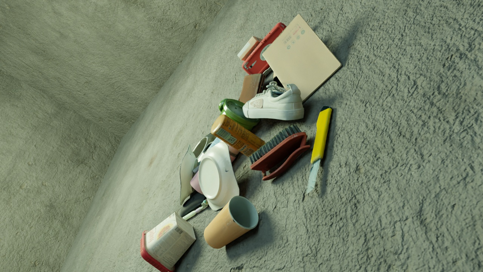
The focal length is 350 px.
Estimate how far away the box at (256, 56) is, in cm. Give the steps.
Edges: (285, 25), (246, 73)
Real span across the line of sight ≈ 20.4 cm
Span in pixels = √((285 − 246)² + (73 − 25)²) = 62 px
Distance from the camera = focal length × real span ÷ span in pixels = 350 × 20.4 ÷ 62 = 115.2 cm
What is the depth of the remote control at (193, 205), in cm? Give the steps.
Edges: (201, 193), (182, 217)
Real span across the line of sight ≈ 9.3 cm
Span in pixels = √((201 − 182)² + (217 − 193)²) = 31 px
Distance from the camera = focal length × real span ÷ span in pixels = 350 × 9.3 ÷ 31 = 105.0 cm
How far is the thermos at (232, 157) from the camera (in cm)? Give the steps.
Edges: (229, 146), (198, 192)
Real span across the line of sight ≈ 16.2 cm
Span in pixels = √((229 − 198)² + (192 − 146)²) = 55 px
Distance from the camera = focal length × real span ÷ span in pixels = 350 × 16.2 ÷ 55 = 103.1 cm
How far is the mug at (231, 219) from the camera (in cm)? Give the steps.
Edges: (252, 203), (209, 246)
Real span across the line of sight ≈ 13.3 cm
Span in pixels = √((252 − 209)² + (246 − 203)²) = 61 px
Distance from the camera = focal length × real span ÷ span in pixels = 350 × 13.3 ÷ 61 = 76.3 cm
